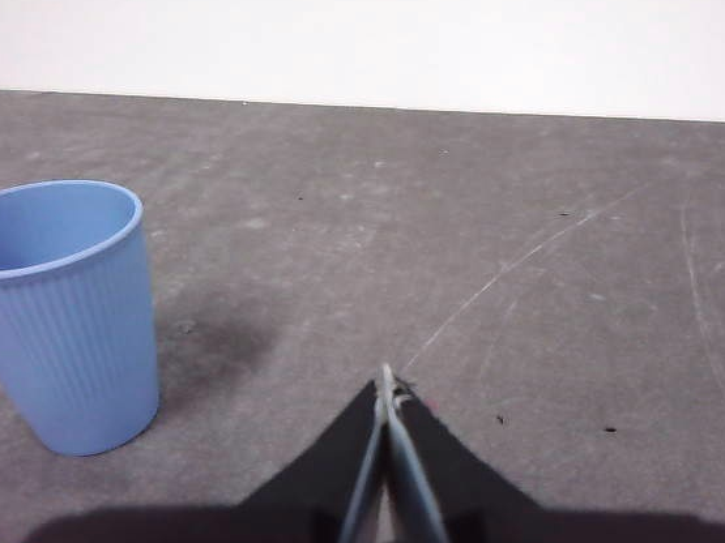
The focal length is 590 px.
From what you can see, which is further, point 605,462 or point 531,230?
point 531,230

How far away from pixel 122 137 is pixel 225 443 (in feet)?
1.540

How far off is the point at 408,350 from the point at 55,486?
183mm

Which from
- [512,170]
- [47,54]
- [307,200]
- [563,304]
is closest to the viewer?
[563,304]

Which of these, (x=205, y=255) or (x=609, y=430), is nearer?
(x=609, y=430)

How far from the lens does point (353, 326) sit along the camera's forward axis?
1.167 feet

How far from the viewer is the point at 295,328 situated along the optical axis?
0.356m

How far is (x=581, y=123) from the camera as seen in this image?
68.4cm

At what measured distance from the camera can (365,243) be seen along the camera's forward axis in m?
0.446

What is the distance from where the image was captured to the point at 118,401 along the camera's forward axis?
10.52 inches

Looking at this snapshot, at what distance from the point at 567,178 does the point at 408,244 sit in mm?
199

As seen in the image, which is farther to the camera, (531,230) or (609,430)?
(531,230)

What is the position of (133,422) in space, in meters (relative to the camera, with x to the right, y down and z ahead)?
(-0.106, 0.071, 0.280)

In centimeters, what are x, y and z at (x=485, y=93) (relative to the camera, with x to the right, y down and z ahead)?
(14.8, -21.5, 70.9)

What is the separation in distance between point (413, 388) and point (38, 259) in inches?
7.56

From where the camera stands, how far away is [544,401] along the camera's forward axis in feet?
0.982

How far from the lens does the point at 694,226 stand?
45.9 cm

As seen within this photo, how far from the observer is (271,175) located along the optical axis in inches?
21.92

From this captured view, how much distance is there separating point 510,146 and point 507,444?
41.4 cm

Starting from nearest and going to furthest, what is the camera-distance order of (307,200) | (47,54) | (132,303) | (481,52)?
(132,303) → (307,200) → (481,52) → (47,54)

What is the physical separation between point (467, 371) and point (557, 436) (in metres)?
0.060

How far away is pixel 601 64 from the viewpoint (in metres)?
0.671

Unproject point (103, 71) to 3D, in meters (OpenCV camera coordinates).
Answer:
(-0.327, -0.254, 0.768)
